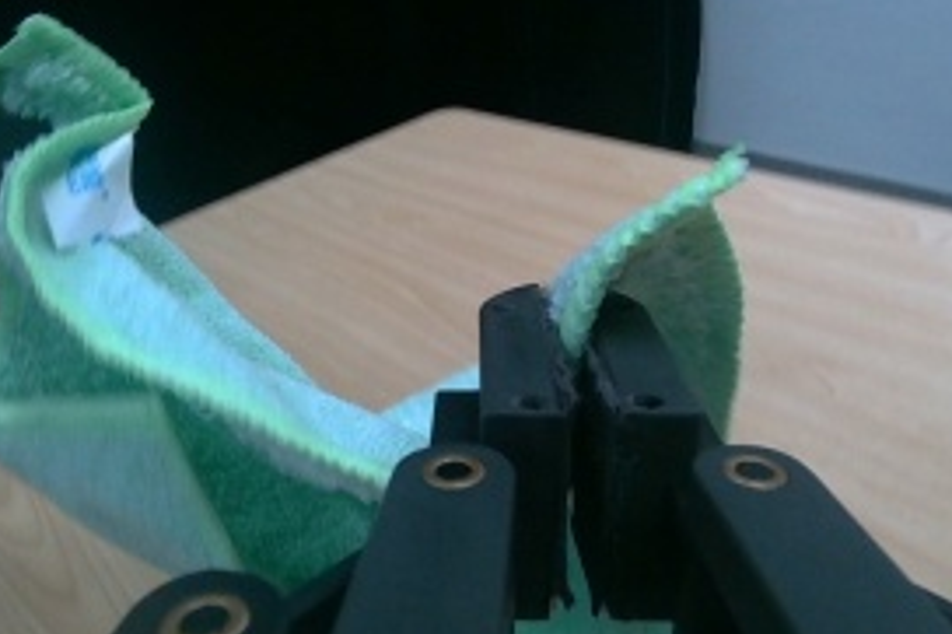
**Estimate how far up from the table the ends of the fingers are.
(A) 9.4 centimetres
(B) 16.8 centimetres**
B

